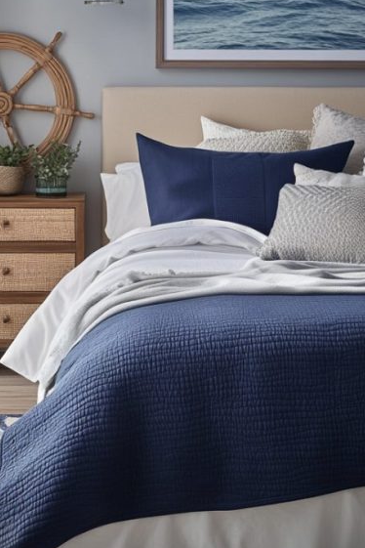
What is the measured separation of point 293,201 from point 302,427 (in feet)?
4.08

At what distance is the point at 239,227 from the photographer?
388 centimetres

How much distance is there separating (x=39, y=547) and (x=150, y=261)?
4.73ft

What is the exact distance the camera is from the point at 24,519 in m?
2.32

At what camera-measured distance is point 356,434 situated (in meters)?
2.44

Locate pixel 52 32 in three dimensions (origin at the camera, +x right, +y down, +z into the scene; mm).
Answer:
(-569, -1053, 4738)

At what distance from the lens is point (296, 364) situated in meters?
2.46

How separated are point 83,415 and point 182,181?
74.0 inches

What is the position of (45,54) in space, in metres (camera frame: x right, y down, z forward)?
(-0.60, -0.95, 4.72)

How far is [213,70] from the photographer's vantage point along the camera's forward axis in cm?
480

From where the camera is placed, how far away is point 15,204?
4403mm

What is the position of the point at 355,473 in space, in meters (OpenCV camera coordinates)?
(0.39, 0.44, 2.44)

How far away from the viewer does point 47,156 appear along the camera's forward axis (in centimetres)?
463

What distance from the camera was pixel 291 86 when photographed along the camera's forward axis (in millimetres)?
4825

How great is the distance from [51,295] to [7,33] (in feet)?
4.63

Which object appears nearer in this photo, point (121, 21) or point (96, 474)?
point (96, 474)

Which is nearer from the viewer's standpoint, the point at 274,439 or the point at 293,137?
the point at 274,439

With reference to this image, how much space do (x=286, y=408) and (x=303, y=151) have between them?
1849 mm

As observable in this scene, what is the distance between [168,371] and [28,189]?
2.54 meters

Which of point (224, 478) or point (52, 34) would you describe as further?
point (52, 34)

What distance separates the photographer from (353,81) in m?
4.85
